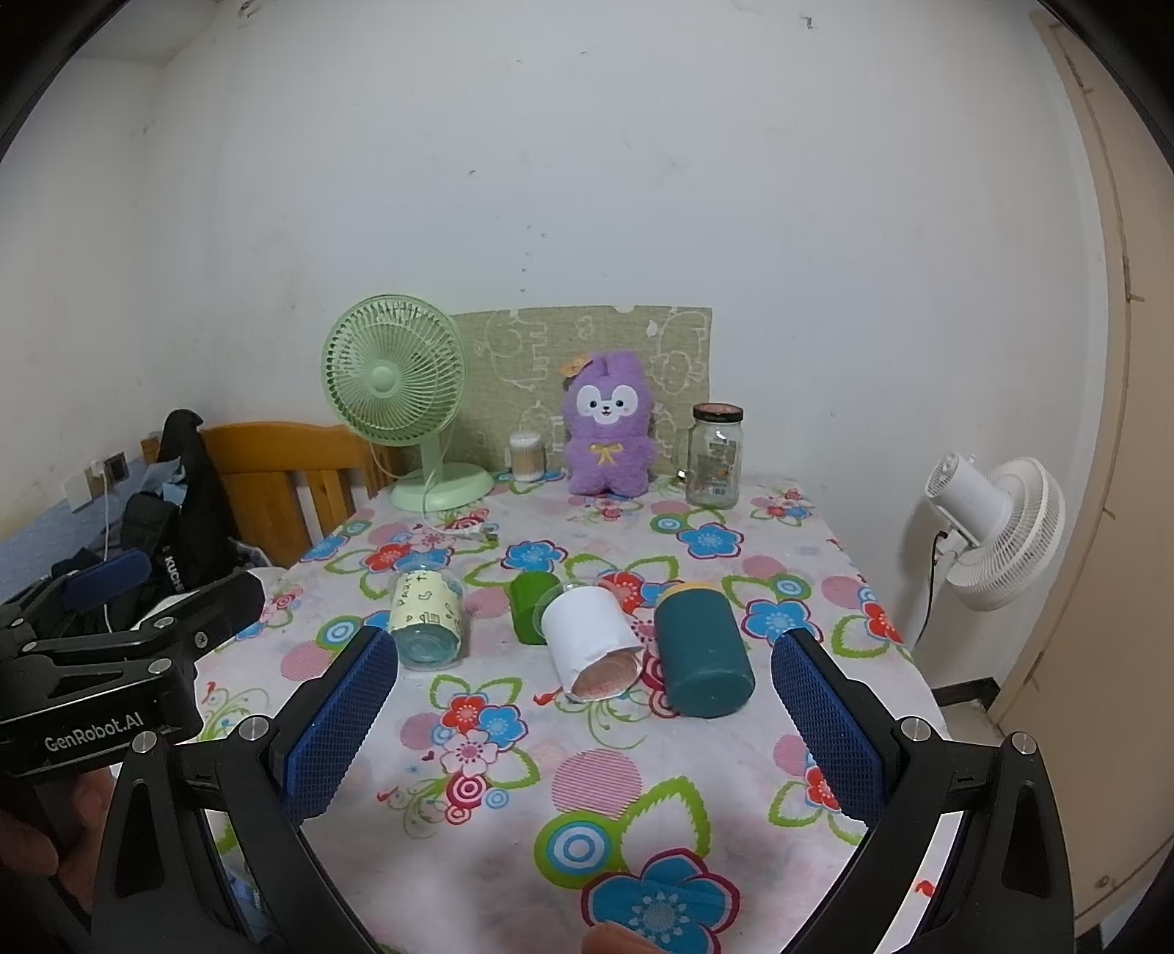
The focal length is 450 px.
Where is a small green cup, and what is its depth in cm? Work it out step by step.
Position in the image: (527, 588)
Endpoints: (519, 642), (538, 570)
Apparent size = sqrt((538 - 519)^2 + (642 - 570)^2) = 74 px
Actual size ≈ 6.5 cm
Depth = focal length * actual size / apparent size = 450 * 6.5 / 74 = 39.5 cm
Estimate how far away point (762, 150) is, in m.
0.52
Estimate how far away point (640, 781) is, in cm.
25.4
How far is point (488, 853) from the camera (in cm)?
20.4
